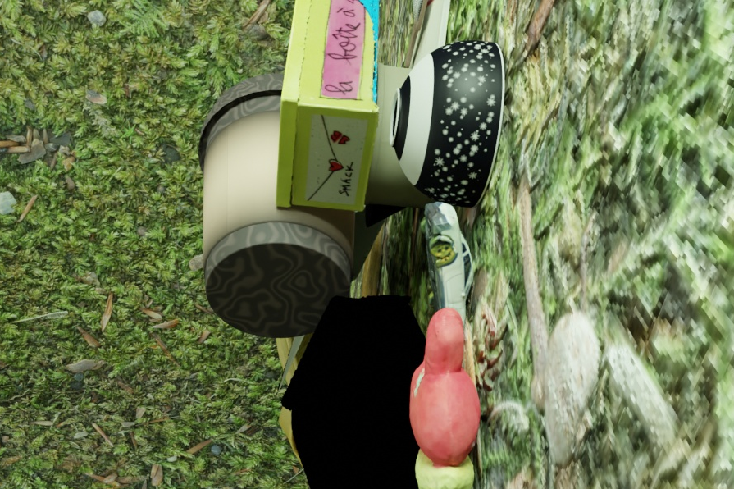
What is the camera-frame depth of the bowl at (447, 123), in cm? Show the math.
Edge pixels: (460, 41), (437, 202)
True size across the view: about 12.0 cm
Size in the image = sqrt((460 - 437)^2 + (202 - 41)^2) = 163 px
Focal length: about 750 px
Distance from the camera = focal length * true size / size in the image = 750 * 12.0 / 163 = 55.2 cm
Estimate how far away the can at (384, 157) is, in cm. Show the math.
Edge pixels: (406, 68), (398, 206)
True size across the view: about 12.7 cm
Size in the image = sqrt((406 - 398)^2 + (206 - 68)^2) = 138 px
Distance from the camera = focal length * true size / size in the image = 750 * 12.7 / 138 = 69.0 cm
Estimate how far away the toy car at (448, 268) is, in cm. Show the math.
Edge pixels: (450, 204), (462, 320)
True size across the view: about 8.6 cm
Size in the image = sqrt((462 - 450)^2 + (320 - 204)^2) = 117 px
Distance from the camera = focal length * true size / size in the image = 750 * 8.6 / 117 = 55.1 cm
